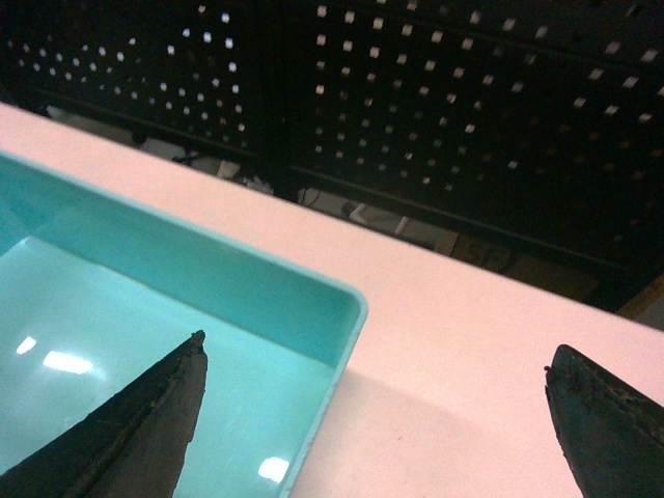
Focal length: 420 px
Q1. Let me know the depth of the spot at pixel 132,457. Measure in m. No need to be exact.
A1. 0.07 meters

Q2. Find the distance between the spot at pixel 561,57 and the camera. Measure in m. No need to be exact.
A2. 0.48 meters

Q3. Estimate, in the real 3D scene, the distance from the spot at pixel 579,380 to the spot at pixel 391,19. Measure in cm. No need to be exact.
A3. 53 centimeters

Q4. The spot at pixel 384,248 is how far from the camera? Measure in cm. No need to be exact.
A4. 39 centimeters

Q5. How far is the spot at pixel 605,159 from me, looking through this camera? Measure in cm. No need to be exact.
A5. 54 centimeters

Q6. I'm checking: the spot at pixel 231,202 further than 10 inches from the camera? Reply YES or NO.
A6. YES

